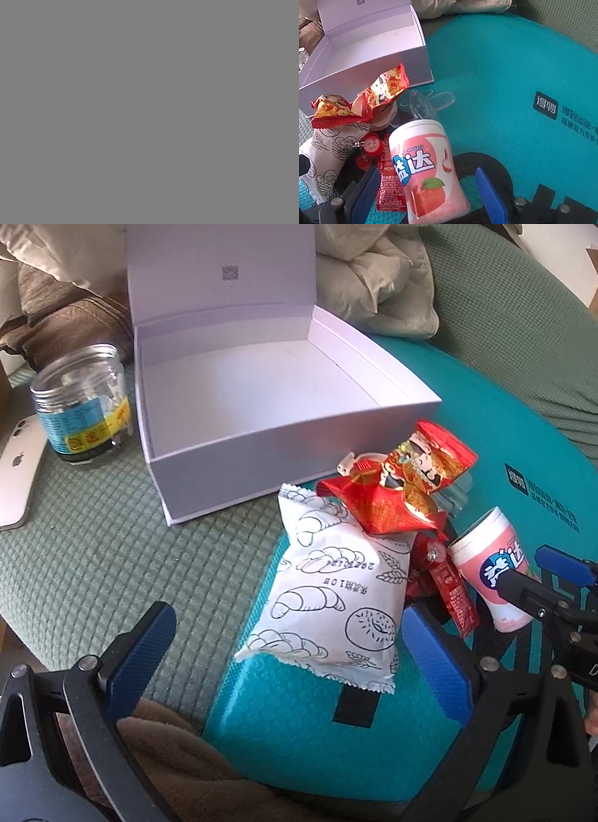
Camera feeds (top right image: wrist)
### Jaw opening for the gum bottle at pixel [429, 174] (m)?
0.044

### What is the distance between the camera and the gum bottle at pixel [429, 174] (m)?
0.114

